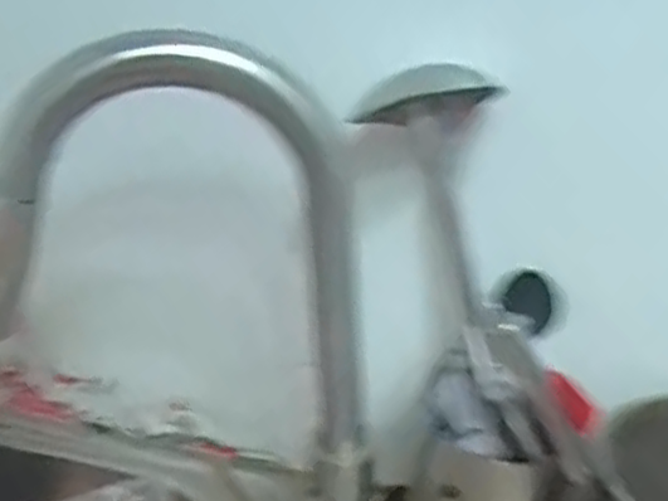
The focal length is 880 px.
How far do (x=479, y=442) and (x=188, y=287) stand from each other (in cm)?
28.5

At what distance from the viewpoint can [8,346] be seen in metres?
0.70

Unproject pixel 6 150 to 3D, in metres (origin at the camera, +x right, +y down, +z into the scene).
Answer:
(-0.166, -0.051, 0.440)

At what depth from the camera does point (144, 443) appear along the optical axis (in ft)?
2.35

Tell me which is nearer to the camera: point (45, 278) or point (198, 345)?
point (45, 278)

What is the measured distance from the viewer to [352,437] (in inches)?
21.82

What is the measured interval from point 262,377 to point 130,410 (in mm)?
114

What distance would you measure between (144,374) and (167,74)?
0.38 meters

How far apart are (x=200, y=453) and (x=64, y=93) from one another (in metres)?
0.37

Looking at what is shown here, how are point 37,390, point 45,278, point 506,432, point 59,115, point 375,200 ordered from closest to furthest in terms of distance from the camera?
point 59,115 → point 506,432 → point 375,200 → point 45,278 → point 37,390

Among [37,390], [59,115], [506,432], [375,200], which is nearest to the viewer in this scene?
[59,115]

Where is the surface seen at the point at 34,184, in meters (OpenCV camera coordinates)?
(-0.154, -0.034, 0.446)

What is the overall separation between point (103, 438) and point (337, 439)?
261 millimetres

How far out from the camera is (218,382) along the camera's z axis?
0.75 m

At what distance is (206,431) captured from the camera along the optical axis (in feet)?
2.32

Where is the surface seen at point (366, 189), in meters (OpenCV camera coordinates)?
(0.020, -0.038, 0.544)

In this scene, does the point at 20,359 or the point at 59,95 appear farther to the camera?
the point at 20,359

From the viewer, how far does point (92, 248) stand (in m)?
0.63

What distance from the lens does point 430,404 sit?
53.2 cm

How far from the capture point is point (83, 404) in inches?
27.89

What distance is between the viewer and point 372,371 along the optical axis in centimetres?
61.2

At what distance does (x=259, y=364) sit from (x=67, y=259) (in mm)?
193

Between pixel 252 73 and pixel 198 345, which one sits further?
pixel 198 345
